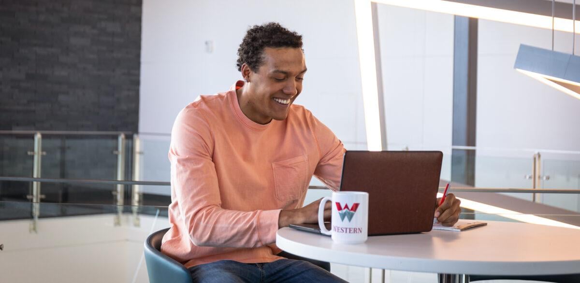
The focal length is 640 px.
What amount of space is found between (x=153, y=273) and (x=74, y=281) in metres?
1.30

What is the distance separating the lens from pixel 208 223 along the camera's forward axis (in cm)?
151

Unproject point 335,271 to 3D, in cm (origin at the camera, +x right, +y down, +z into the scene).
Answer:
(18, 51, 254)

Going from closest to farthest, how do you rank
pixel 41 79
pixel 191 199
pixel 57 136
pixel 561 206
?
pixel 191 199
pixel 561 206
pixel 57 136
pixel 41 79

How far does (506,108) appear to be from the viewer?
25.5 ft

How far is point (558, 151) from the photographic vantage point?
602 centimetres

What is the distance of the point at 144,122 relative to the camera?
1051 cm

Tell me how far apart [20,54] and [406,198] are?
347 inches

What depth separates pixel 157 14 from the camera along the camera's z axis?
410 inches

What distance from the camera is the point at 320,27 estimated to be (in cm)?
892

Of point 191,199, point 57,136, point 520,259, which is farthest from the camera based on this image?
point 57,136

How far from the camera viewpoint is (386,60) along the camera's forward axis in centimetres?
847

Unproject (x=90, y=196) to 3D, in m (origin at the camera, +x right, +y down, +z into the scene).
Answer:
(-2.37, 0.65, 7.66)

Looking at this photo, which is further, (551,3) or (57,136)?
(57,136)

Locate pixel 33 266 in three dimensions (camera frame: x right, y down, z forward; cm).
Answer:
(-110, 54, 276)

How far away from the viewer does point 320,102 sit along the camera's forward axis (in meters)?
8.98

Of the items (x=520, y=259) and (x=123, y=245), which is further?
(x=123, y=245)

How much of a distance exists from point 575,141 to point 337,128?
3.02 metres

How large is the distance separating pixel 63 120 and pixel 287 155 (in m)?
8.46

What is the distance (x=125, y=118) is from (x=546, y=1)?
853 centimetres

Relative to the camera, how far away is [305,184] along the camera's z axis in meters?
1.82

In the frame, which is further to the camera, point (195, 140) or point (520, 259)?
point (195, 140)

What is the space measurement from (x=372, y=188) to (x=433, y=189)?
0.17 meters
